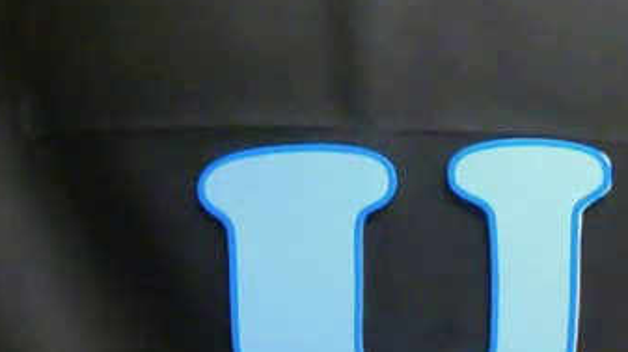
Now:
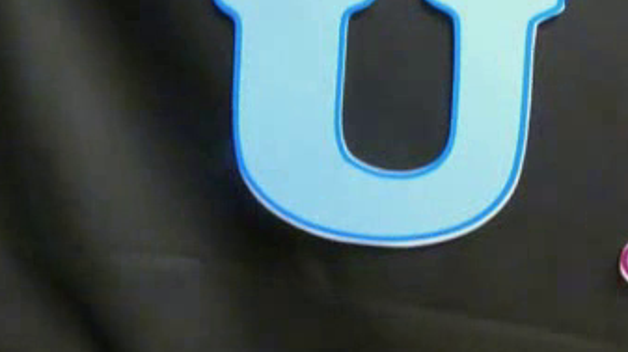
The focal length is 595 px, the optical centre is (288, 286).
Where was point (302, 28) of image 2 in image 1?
[309, 236]
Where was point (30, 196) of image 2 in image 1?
out of view
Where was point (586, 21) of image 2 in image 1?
out of view
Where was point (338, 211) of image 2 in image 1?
out of view
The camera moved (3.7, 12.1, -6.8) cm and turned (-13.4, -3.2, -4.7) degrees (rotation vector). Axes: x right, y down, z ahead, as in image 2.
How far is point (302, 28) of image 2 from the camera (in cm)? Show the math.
Match in image 1: (309, 236)
Lens distortion: too large to triangulate
Depth by eye ~ 51.9 cm
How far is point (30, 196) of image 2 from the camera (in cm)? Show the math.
Match in image 1: out of view, so can't triangulate
Depth by eye ~ 65.4 cm
